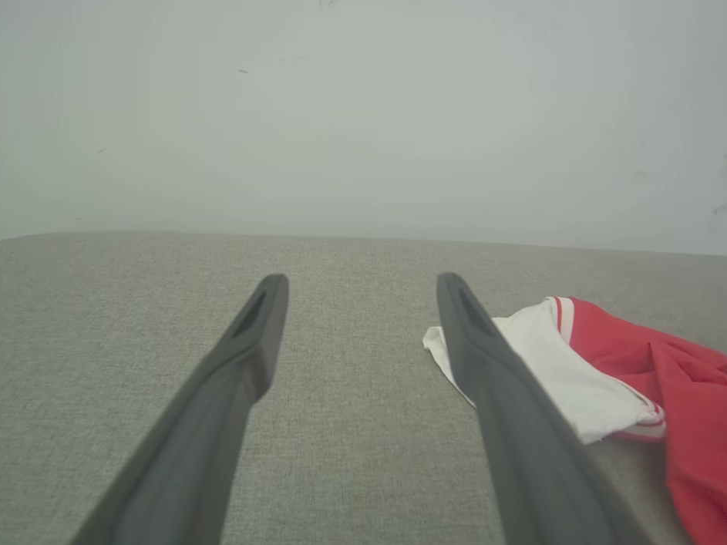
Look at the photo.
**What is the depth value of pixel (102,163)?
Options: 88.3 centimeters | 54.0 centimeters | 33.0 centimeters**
54.0 centimeters

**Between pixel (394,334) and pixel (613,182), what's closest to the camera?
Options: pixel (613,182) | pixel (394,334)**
pixel (394,334)

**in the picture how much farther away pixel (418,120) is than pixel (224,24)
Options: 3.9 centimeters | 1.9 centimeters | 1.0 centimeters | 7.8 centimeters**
7.8 centimeters

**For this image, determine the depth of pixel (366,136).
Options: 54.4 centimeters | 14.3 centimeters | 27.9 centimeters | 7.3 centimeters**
54.4 centimeters

